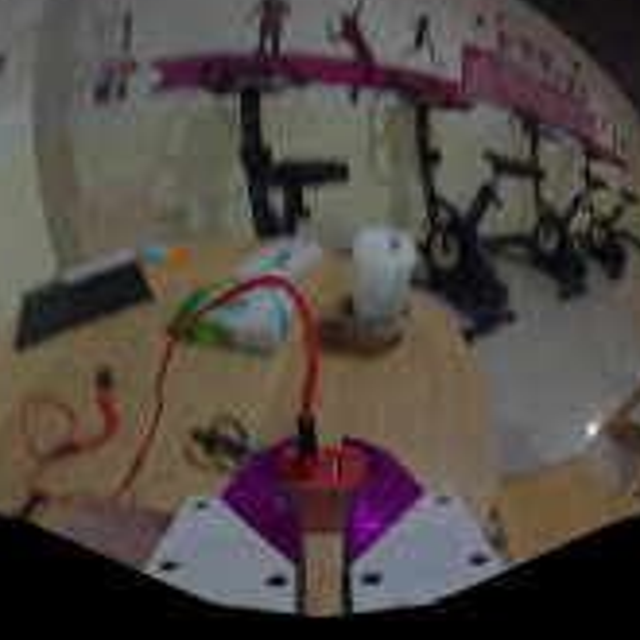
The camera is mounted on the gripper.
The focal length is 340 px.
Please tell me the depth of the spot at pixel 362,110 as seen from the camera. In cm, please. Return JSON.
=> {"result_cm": 187.9}
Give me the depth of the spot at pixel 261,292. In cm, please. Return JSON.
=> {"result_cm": 52.6}
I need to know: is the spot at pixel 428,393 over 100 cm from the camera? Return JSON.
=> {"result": false}
